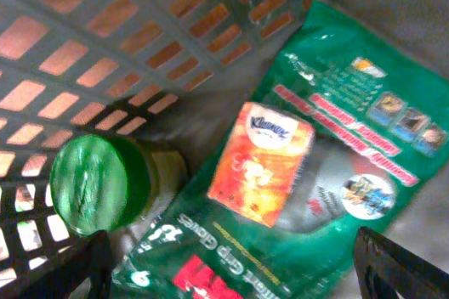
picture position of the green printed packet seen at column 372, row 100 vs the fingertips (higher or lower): Higher.
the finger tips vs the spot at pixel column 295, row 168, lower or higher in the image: Lower.
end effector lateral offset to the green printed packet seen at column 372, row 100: Right by 9.6 cm.
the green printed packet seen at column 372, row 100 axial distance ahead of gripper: 11.5 cm.
